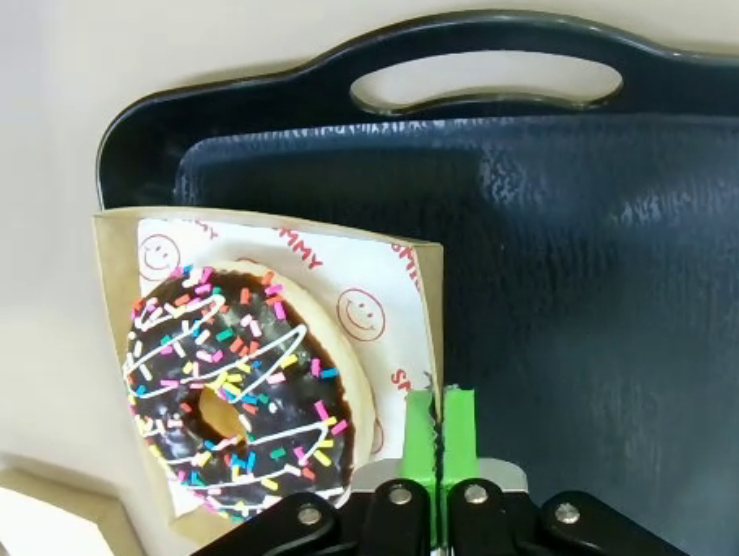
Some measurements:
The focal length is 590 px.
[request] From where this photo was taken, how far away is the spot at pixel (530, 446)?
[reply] 8.8 in.
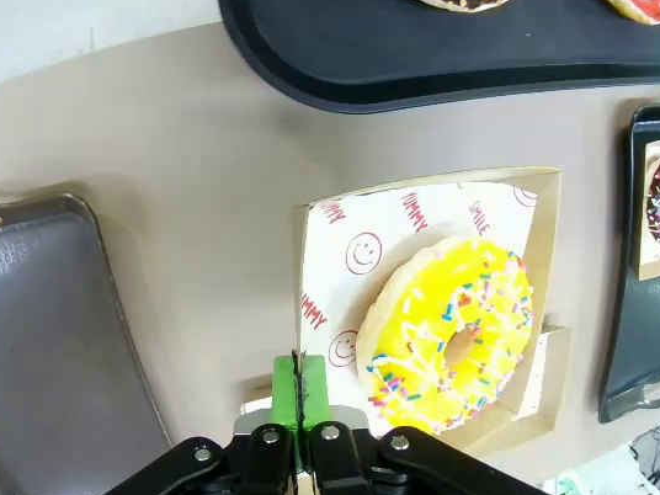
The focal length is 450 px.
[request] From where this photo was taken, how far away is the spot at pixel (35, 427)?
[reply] 15.0 in.
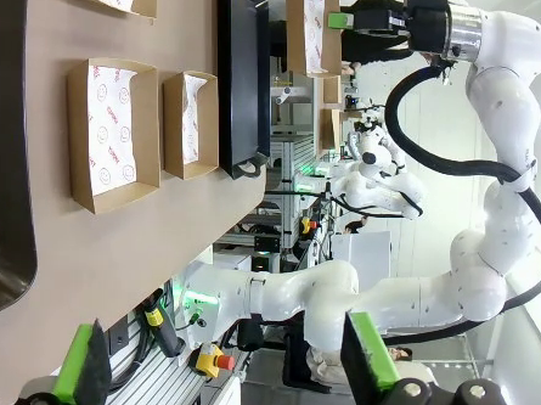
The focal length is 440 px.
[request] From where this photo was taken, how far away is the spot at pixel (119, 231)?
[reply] 18.9 in.
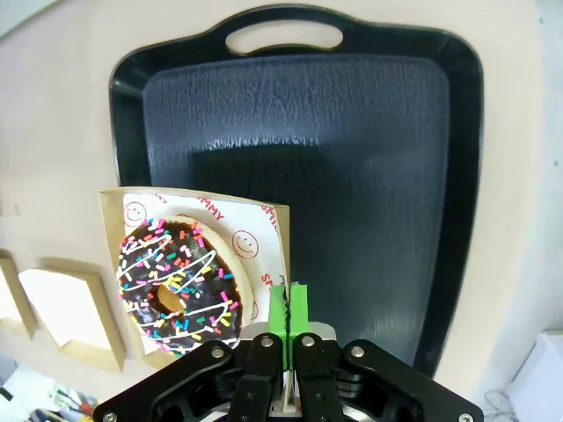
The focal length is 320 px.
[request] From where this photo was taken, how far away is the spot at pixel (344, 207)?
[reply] 9.8 in.
